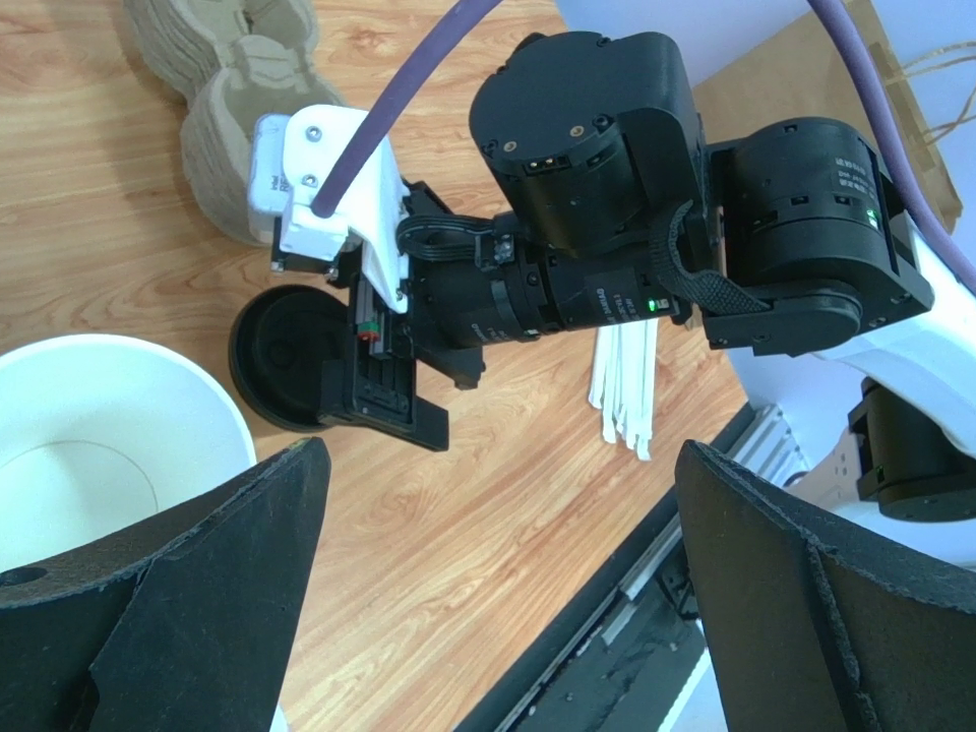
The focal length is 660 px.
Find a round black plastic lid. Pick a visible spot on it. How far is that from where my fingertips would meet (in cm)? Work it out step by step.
Where the fingertips would meet: at (501, 456), depth ~ 14.9 cm
Round black plastic lid: at (289, 326), depth ~ 37.8 cm
Forward = object depth - fingertip depth = 37.8 - 14.9 = 22.9 cm
Right of the fingertips ~ -12.3 cm
Down from the fingertips ~ -4.5 cm
Total distance = sqrt(forward**2 + right**2 + down**2) = sqrt(22.9**2 + (-12.3)**2 + (-4.5)**2) = 26.4 cm
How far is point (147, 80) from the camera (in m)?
0.473
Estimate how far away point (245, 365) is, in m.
0.364
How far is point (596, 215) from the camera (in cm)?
22.7
